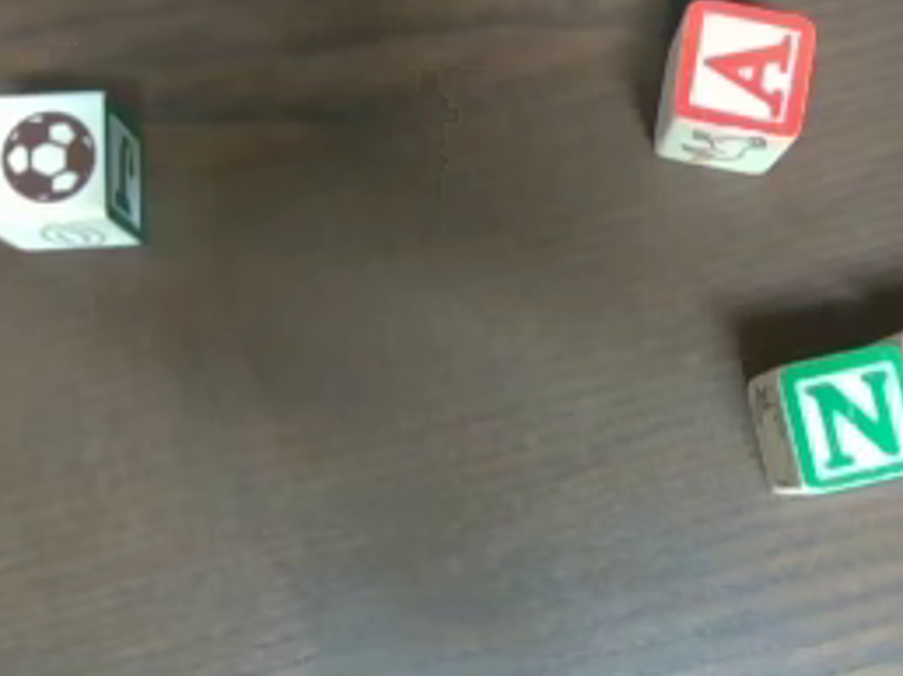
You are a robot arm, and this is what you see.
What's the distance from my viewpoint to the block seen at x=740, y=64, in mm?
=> 260 mm.
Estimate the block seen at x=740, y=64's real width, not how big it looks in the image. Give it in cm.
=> 3.3 cm.
